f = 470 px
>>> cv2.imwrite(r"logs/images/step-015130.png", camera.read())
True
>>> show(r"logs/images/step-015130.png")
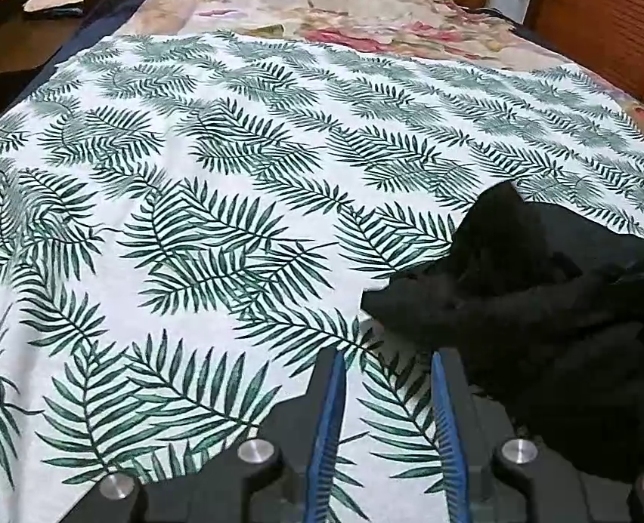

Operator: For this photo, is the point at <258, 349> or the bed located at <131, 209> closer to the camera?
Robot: The point at <258, 349>
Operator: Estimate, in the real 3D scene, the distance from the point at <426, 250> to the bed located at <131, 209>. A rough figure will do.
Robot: 293 millimeters
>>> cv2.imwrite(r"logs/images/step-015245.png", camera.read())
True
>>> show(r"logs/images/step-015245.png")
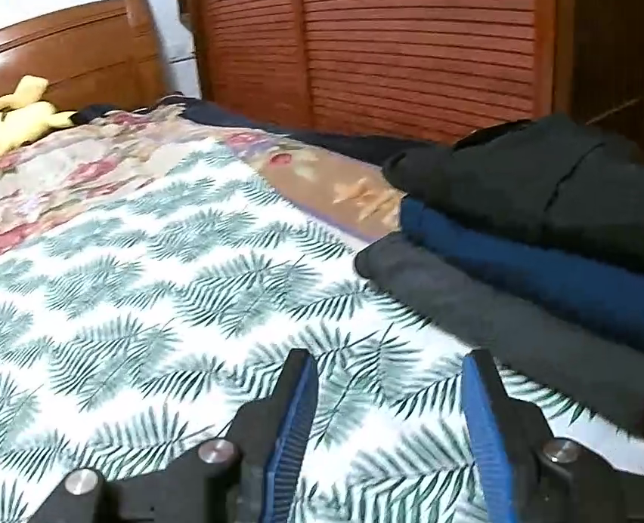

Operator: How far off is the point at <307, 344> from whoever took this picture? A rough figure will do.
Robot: 528 millimeters
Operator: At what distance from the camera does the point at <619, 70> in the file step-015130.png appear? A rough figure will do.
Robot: 1166 millimeters
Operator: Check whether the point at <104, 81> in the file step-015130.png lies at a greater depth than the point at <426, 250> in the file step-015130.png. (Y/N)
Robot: Y
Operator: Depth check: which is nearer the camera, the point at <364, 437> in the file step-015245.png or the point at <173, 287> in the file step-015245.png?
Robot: The point at <364, 437> in the file step-015245.png
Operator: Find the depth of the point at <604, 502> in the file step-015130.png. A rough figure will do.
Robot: 64 millimeters
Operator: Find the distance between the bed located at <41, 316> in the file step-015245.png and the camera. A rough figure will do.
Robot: 648 millimeters
